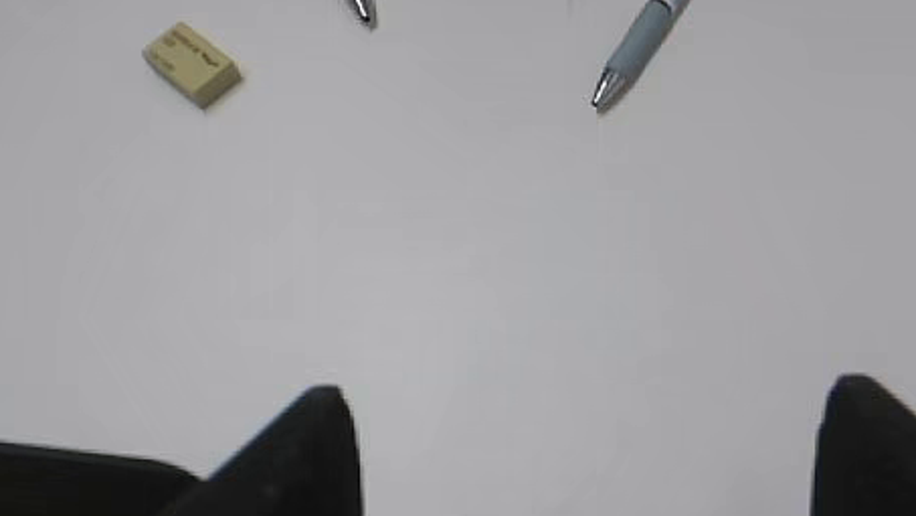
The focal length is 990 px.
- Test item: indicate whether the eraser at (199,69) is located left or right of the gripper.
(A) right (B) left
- (B) left
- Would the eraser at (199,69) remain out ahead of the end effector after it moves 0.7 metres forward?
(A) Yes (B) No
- (B) No
